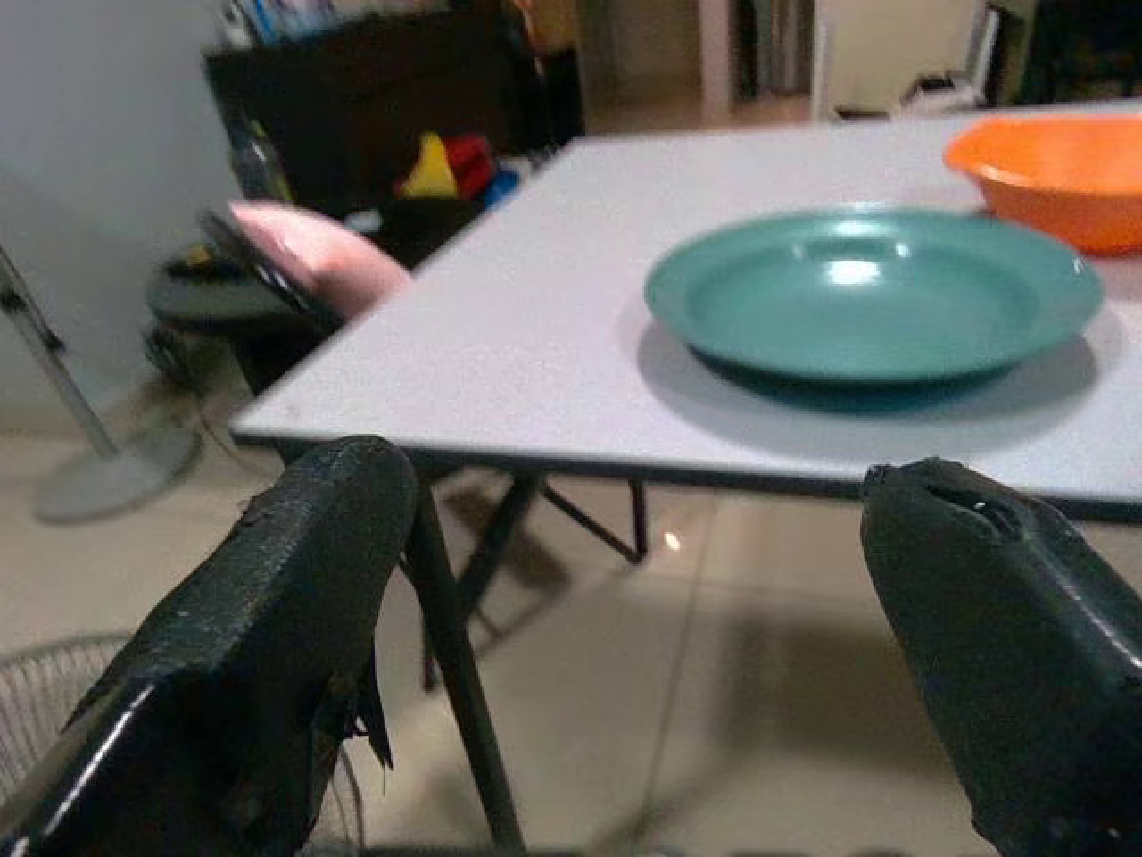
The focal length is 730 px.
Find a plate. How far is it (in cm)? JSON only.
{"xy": [873, 291], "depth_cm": 45.1}
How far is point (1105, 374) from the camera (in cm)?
36.8
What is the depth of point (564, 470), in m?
0.387
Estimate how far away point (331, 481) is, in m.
0.081
